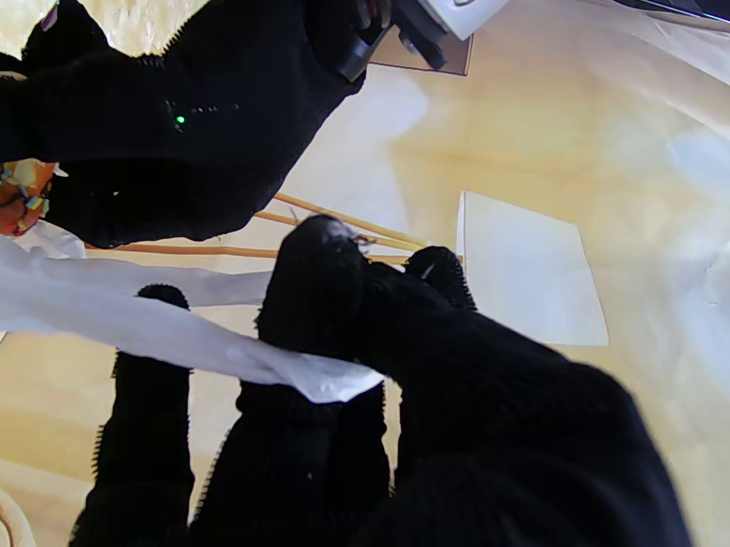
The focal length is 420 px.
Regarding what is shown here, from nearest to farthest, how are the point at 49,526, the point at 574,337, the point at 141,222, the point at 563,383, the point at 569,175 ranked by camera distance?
the point at 563,383, the point at 141,222, the point at 49,526, the point at 574,337, the point at 569,175

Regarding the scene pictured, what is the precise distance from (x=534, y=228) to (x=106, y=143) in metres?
0.497

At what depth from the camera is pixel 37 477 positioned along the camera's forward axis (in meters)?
0.326

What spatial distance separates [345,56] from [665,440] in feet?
1.550

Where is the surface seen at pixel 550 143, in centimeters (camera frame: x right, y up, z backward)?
(26.0, 18.3, -59.0)

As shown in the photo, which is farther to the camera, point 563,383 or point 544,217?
point 544,217

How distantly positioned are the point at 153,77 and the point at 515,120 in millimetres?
590

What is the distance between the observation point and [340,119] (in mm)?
571

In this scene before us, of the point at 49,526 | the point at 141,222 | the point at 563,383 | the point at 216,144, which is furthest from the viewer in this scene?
the point at 49,526

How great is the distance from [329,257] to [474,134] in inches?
21.85

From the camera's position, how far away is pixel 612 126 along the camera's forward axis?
628 mm

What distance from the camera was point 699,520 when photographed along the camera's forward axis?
37.9cm

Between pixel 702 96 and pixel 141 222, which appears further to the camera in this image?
pixel 702 96

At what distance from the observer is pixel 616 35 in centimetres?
74.9

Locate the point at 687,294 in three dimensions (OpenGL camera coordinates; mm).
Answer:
(387, -25, -507)

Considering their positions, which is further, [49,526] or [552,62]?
[552,62]

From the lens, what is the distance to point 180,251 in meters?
0.476

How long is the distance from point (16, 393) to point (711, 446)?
65.5 centimetres

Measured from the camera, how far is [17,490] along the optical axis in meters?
0.319

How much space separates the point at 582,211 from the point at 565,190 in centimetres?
3.6

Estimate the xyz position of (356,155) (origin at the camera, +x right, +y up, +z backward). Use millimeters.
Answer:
(-12, 156, -548)

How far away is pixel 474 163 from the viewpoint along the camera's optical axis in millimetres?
556

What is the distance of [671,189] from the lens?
1.938 feet
